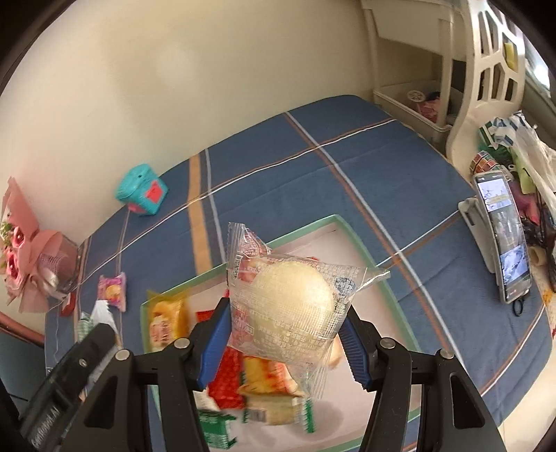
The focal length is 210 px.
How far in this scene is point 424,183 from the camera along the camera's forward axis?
0.254m

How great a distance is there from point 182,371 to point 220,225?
0.865 ft

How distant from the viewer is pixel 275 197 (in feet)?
0.996

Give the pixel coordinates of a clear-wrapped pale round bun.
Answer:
[292, 299]

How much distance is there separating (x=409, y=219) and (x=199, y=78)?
0.443 metres

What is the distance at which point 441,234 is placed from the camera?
21.5cm

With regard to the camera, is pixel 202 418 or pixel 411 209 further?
pixel 411 209

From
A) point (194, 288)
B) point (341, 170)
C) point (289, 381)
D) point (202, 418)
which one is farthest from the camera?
point (341, 170)

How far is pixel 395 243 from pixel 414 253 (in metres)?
0.026

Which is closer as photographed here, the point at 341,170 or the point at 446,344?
the point at 446,344

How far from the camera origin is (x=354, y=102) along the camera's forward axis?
1.287 feet

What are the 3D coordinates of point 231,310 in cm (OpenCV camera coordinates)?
(-2.7, 3.6, 11.1)

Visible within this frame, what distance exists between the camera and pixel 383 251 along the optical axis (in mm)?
228

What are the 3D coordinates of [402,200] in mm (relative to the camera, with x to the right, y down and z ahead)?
(162, -61, 251)

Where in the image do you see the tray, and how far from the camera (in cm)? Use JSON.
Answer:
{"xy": [345, 228], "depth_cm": 22.6}

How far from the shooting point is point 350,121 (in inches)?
13.95

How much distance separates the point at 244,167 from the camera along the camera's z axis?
356 mm

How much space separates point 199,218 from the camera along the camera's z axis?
32.7 centimetres

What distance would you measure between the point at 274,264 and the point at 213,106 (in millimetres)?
416

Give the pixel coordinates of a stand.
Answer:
[478, 234]
